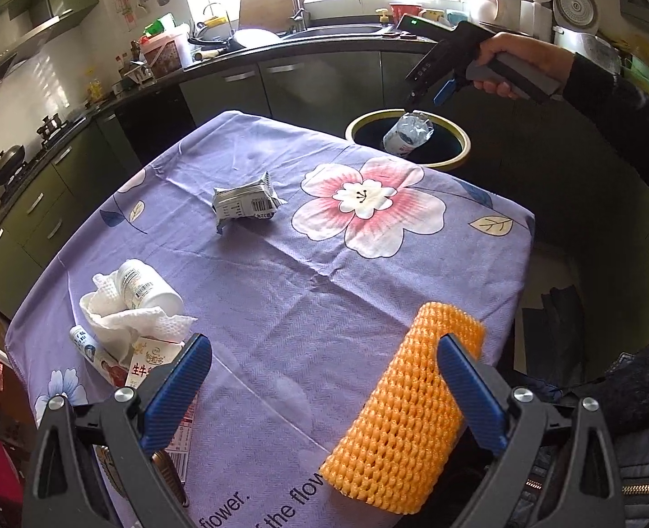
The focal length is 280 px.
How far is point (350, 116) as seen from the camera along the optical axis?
0.82 m

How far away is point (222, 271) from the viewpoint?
0.26 m

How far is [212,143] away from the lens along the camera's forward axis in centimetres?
42.9

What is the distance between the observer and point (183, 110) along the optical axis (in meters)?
0.96

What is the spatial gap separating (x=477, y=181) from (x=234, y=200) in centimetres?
88.8

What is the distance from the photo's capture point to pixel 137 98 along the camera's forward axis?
36.87 inches

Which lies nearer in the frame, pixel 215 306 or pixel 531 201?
pixel 215 306

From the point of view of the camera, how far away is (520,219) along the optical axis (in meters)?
0.25

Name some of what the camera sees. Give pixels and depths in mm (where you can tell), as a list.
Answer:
- milk carton (152, 362)
- orange foam net (397, 421)
- counter (280, 280): 248 mm
- crushed silver wrapper (245, 202): 272 mm
- white pill bottle (145, 287): 207 mm

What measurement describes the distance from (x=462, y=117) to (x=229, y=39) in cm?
95.6

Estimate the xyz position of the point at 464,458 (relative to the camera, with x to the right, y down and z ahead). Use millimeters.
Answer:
(101, 141, 145)

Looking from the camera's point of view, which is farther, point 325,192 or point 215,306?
point 325,192

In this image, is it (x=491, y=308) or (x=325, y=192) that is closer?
(x=491, y=308)

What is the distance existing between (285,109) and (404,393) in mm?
961

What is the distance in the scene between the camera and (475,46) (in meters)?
0.22

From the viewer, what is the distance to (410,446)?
12.9 centimetres

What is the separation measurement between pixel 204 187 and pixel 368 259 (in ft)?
0.85

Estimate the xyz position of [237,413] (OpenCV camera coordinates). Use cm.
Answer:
(-6.6, 11.3, 18.1)
